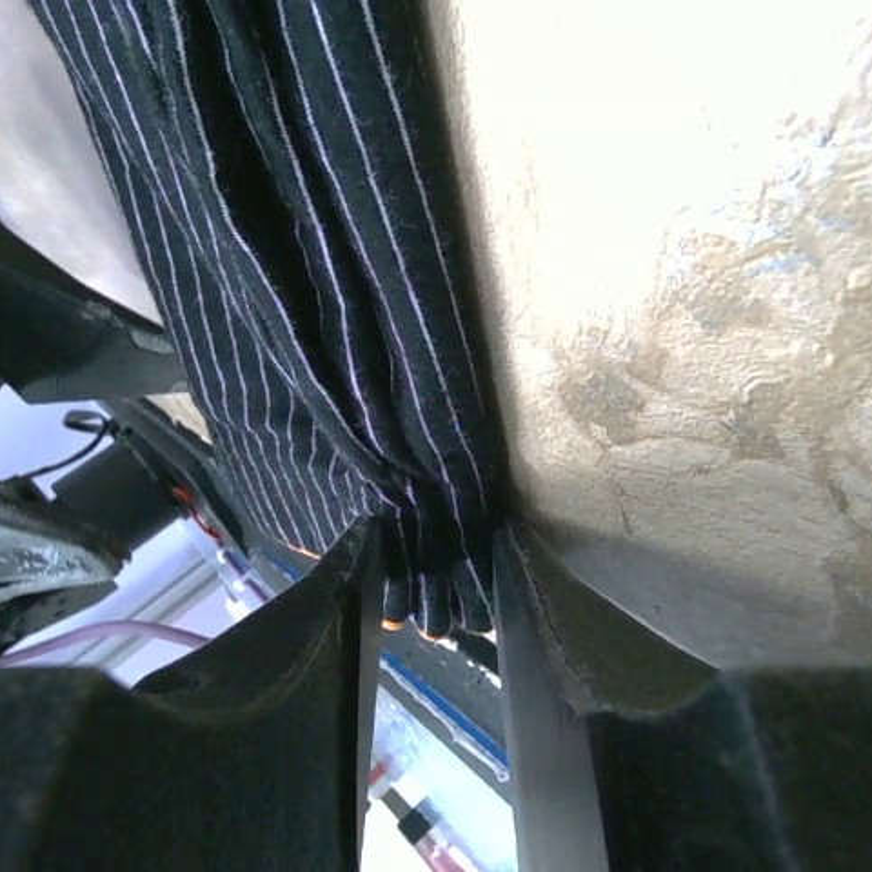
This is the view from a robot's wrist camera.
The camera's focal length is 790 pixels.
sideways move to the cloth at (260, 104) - 2.3 centimetres left
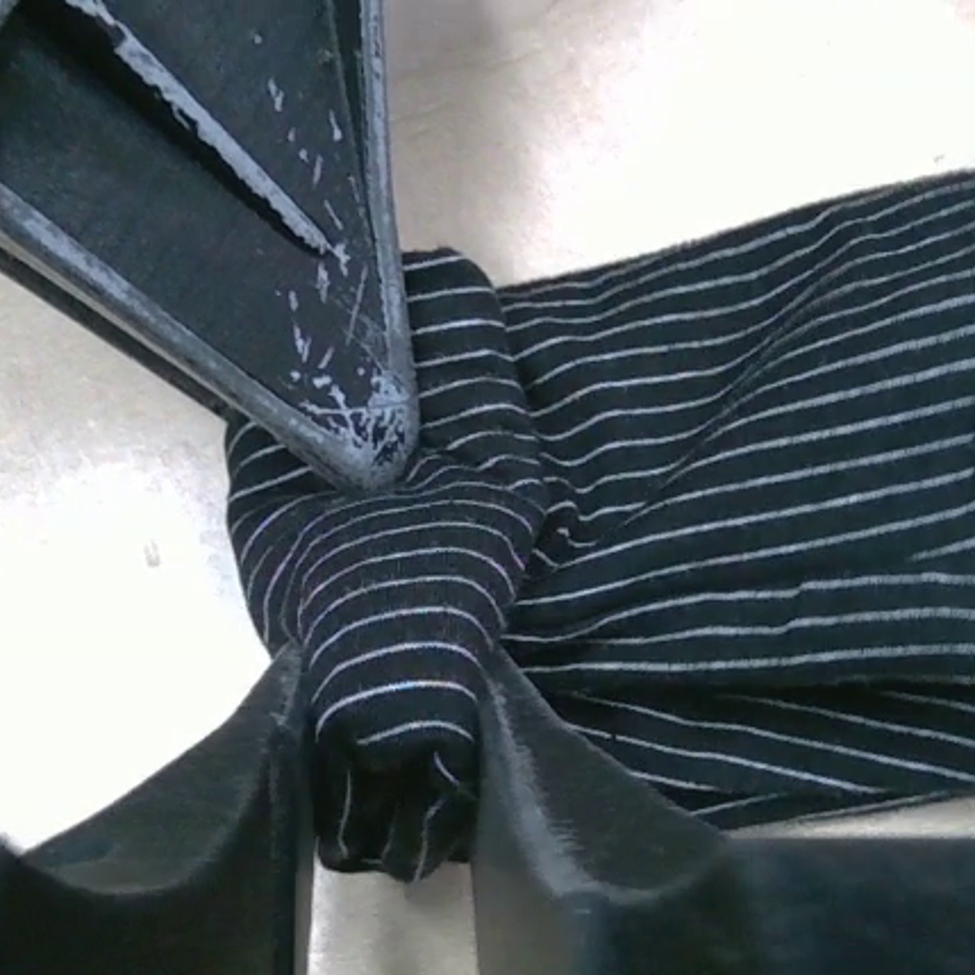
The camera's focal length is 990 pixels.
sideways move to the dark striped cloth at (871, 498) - 7.0 centimetres right
